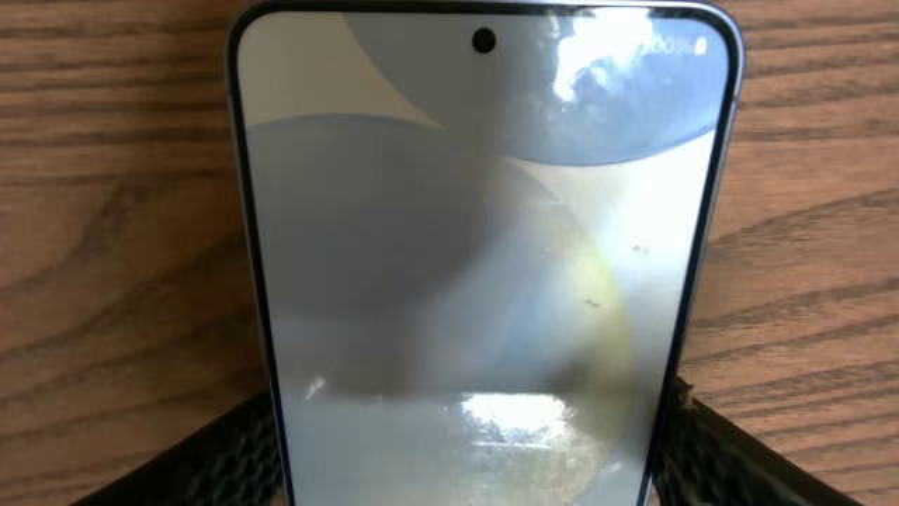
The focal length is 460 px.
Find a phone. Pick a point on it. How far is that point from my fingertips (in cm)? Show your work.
Where the fingertips would meet: pixel (445, 415), depth ≈ 9.5 cm
Phone: pixel (482, 141), depth ≈ 6.7 cm
Forward = object depth - fingertip depth = 6.7 - 9.5 = -2.8 cm
Right of the fingertips ≈ 0.6 cm
Down from the fingertips ≈ -5.0 cm
Total distance = sqrt(forward^2 + right^2 + down^2) = sqrt((-2.8)^2 + 0.6^2 + (-5.0)^2) = 5.8 cm
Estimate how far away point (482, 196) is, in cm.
7.0
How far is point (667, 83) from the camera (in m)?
0.064
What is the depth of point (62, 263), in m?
0.086
